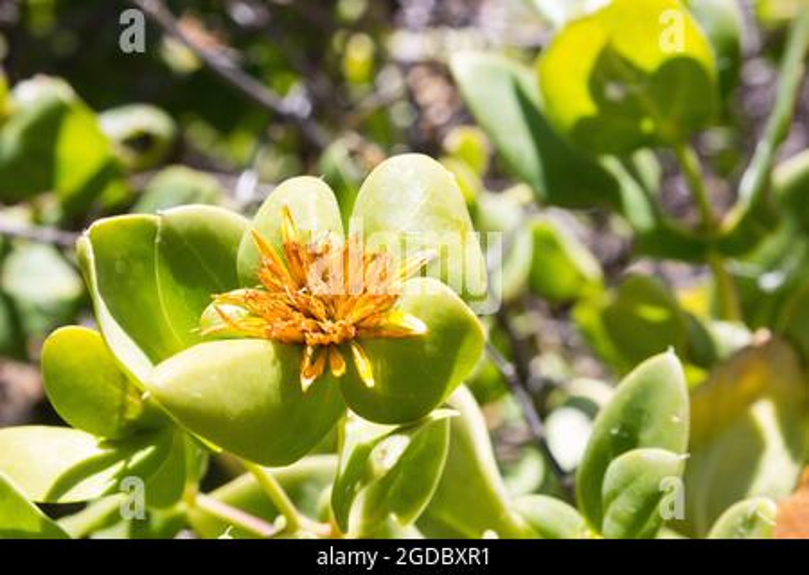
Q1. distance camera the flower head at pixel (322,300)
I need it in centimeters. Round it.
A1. about 33 cm

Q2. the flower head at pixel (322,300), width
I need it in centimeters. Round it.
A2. about 3 cm

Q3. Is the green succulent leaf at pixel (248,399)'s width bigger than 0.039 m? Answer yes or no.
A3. no

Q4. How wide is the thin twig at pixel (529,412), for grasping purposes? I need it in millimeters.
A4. about 3 mm

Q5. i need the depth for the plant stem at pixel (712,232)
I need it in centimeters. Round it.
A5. about 46 cm

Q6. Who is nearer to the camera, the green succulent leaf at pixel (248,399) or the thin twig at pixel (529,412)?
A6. the green succulent leaf

